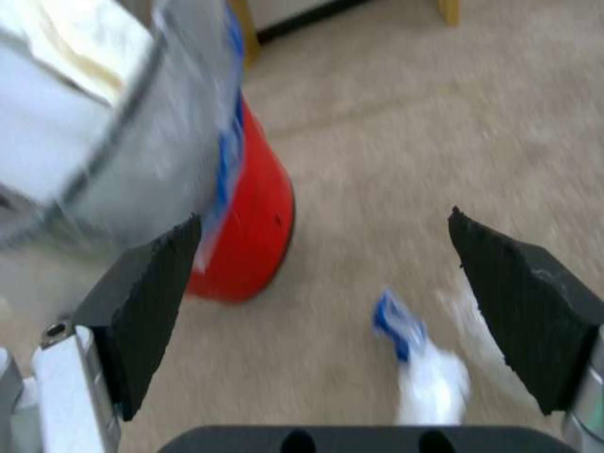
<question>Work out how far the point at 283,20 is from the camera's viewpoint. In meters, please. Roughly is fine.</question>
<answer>1.32</answer>
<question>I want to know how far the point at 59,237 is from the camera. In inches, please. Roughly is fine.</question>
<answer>8</answer>
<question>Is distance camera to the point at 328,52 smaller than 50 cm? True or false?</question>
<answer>False.</answer>
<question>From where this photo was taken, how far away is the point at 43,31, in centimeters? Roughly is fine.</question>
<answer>27</answer>
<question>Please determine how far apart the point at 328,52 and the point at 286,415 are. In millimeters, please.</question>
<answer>905</answer>
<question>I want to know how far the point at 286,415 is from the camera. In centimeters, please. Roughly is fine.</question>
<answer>34</answer>
